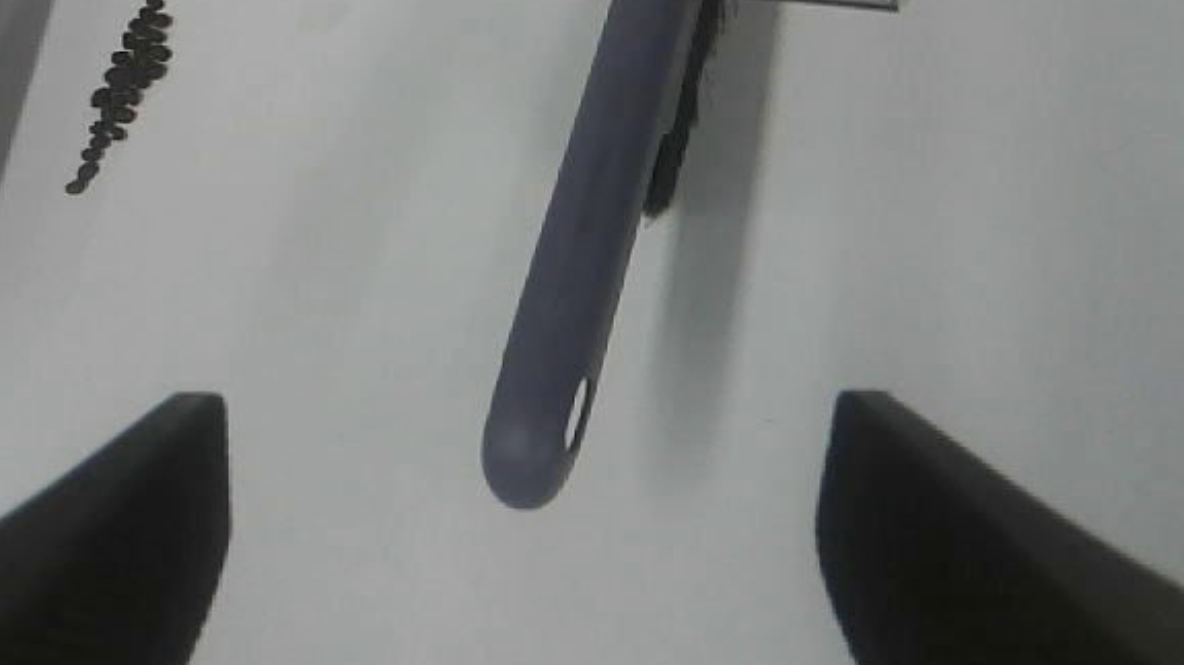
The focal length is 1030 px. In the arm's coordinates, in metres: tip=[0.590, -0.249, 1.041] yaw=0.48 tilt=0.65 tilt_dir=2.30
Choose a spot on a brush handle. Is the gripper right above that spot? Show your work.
Brush handle: at (608, 171)
Where the gripper would land: (649, 471)
Error right in the image ~ -0.004 m
Error up in the image ~ 0.091 m
Image right, in the arm's axes = (cos(yaw), sin(yaw)) = (cos(0.48), sin(0.48)) = (0.887, 0.462)
Image up, in the arm's axes = (-sin(yaw), cos(yaw)) = (-0.462, 0.887)
Move = error right * image right + error up * image up = -0.004 * (0.887, 0.462) + 0.091 * (-0.462, 0.887) = (-0.046, 0.079) m
Goal = tip + move = (0.590, -0.249) + (-0.046, 0.079) = (0.544, -0.170) m
Length of the move = sqrt((-0.046)**2 + 0.079**2) = 0.091 m
Lined up (within 0.02 m)? 0.091 >= 0.02, so no
